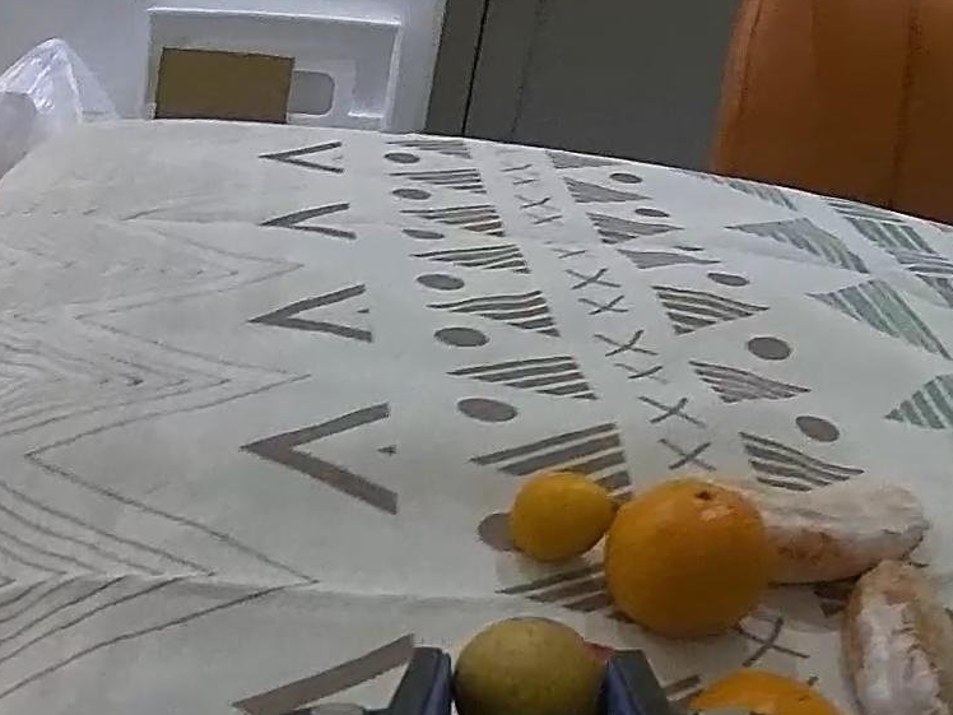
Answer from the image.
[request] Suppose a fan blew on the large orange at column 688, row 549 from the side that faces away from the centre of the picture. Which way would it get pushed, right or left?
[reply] Left.
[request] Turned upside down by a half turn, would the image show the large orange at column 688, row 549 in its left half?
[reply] Yes.
